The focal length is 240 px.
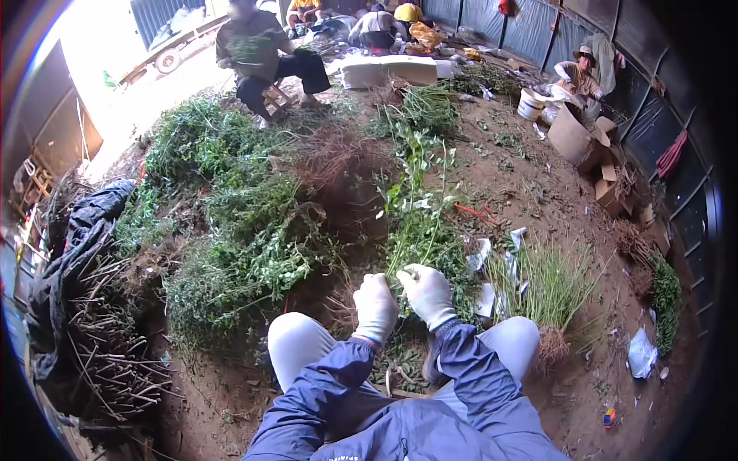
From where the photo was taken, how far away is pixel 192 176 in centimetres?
129.5

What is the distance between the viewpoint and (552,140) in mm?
1661

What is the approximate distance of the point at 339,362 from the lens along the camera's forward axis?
0.386 m

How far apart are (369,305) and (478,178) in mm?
1192

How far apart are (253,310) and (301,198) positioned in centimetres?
52.1

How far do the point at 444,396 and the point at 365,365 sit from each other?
0.247 metres

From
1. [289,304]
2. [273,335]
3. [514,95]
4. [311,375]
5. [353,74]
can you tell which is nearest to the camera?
[311,375]

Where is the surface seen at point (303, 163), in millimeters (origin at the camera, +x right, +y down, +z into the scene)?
(-226, -291, 898)

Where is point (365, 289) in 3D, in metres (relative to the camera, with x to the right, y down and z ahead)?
(0.013, 0.117, 0.509)

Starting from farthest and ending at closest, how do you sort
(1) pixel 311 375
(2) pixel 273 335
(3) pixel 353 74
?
(3) pixel 353 74
(2) pixel 273 335
(1) pixel 311 375

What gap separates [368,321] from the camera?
46.2cm

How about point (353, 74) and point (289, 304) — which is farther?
point (353, 74)

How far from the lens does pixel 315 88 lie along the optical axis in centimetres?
153.5

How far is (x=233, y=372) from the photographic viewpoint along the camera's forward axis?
81.2 centimetres

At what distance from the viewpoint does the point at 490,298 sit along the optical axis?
922 millimetres

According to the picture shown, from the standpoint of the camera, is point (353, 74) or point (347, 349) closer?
point (347, 349)

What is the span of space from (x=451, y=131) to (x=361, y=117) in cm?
67.1

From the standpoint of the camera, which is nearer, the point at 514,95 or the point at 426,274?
the point at 426,274

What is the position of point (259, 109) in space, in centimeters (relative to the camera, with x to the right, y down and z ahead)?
(-68.2, -86.7, 134.6)

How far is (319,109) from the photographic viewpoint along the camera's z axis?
161.2 centimetres

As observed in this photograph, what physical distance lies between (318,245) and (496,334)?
673 millimetres

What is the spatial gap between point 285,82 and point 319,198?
1.919 metres

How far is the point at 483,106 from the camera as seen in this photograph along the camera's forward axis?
6.032 ft
